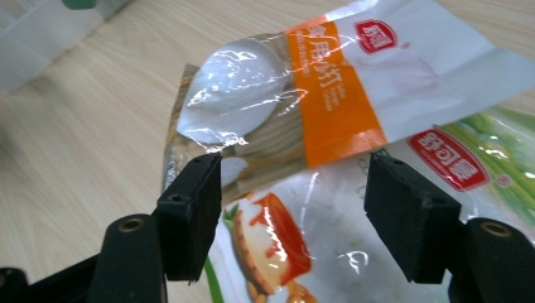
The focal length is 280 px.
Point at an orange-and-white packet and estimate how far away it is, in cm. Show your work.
Location: (305, 95)
Edge pixels: (170, 141), (479, 34)
Apparent size = sqrt((479 - 170)^2 + (141 - 34)^2) = 327 px
True size: about 19.5 cm
Distance from the camera = focal length * true size / apparent size = 280 * 19.5 / 327 = 16.7 cm
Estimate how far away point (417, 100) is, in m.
0.148
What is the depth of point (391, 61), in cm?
16.9
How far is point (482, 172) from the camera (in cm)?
12.7
